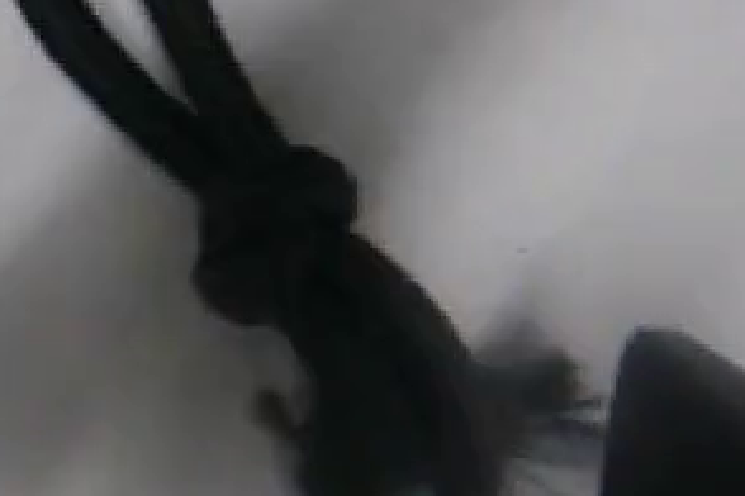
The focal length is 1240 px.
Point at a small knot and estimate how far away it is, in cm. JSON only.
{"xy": [272, 221], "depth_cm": 15.0}
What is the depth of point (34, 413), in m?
0.155
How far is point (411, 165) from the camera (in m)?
0.158
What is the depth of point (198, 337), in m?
0.156
